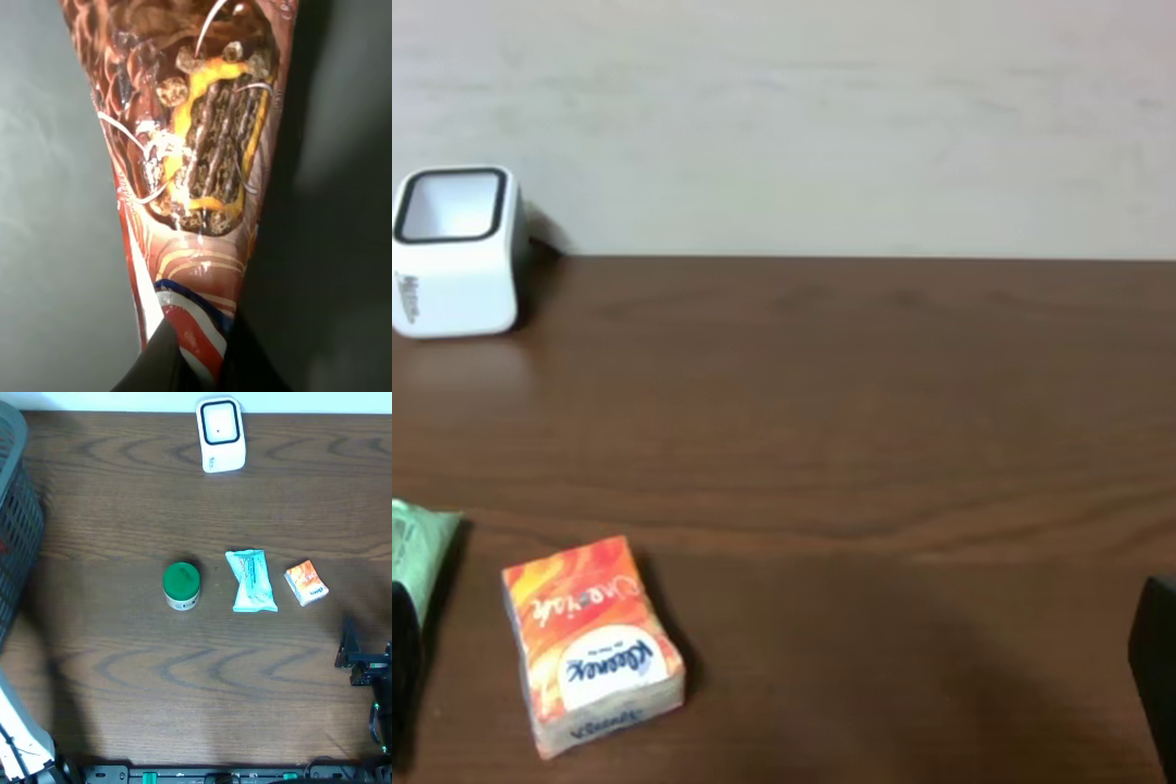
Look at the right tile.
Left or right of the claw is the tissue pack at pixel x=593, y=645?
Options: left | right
left
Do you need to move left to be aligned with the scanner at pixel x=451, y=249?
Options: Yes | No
Yes
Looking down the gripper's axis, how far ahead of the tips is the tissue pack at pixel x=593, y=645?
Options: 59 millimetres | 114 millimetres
114 millimetres
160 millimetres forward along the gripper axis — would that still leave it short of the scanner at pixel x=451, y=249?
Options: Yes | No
Yes
